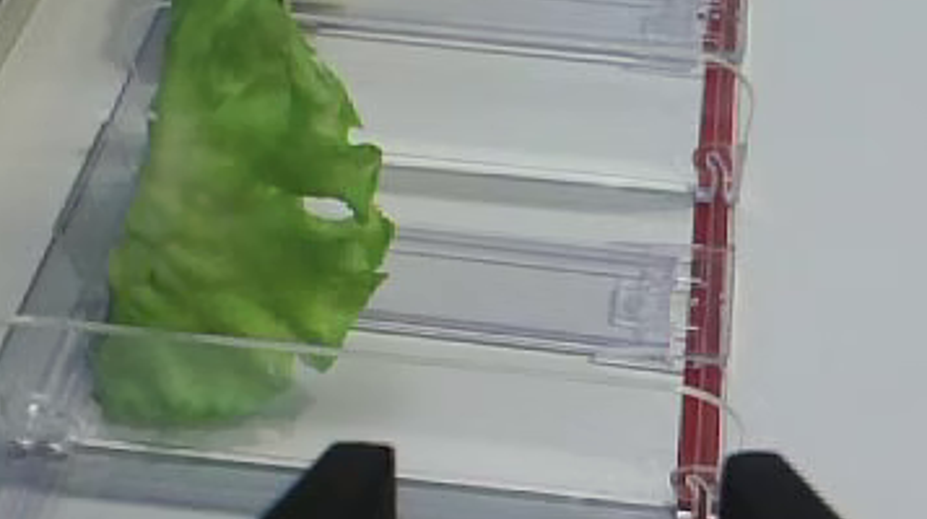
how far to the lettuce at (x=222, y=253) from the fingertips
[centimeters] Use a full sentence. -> Measured at the fingertips, my distance to the lettuce at (x=222, y=253) is 20.1 centimetres.
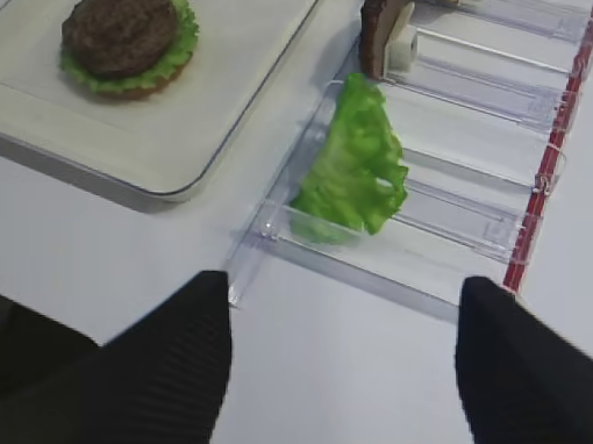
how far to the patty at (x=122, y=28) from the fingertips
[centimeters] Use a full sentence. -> Measured at the fingertips, my distance to the patty at (x=122, y=28) is 40.0 centimetres.
